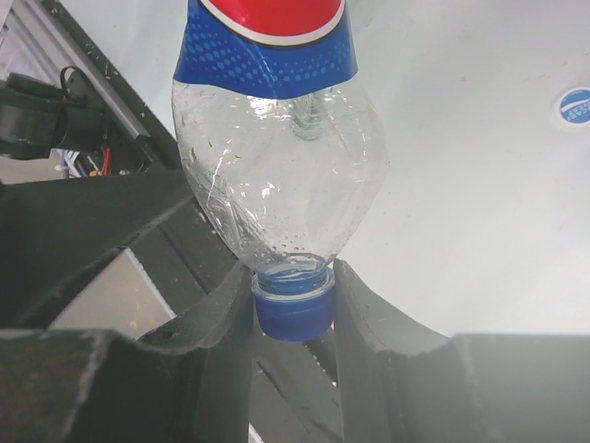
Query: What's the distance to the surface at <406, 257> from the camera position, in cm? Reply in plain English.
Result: Roughly 33 centimetres from the viewpoint.
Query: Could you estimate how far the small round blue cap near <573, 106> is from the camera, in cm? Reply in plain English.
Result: 27 centimetres or so.
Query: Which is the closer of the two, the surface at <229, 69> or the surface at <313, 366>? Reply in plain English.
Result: That would be the surface at <229, 69>.
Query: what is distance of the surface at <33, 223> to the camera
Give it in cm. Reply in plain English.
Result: Roughly 14 centimetres.
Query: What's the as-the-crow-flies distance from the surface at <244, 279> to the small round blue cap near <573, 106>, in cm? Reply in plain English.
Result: Looks like 29 centimetres.
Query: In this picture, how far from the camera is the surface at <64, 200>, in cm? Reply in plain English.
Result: 14 centimetres or so.
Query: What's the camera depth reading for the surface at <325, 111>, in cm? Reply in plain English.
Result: 10 centimetres from the camera.
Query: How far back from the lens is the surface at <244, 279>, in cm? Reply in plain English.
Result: 12 centimetres or so.
